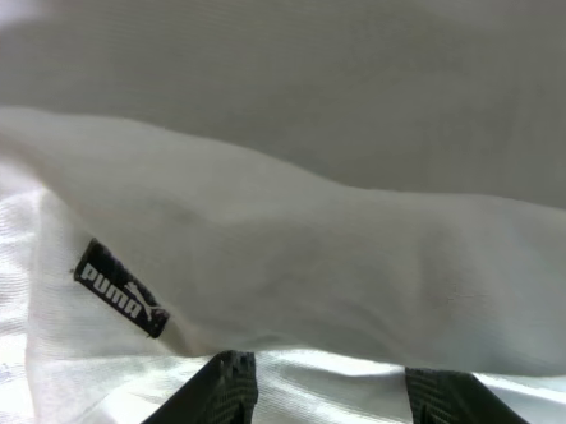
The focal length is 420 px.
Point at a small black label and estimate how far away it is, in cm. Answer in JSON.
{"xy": [102, 275], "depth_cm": 9.8}
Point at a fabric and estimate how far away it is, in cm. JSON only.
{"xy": [451, 206], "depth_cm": 8.8}
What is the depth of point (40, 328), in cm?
10.2
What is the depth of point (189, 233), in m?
0.091
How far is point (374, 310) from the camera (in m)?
0.094
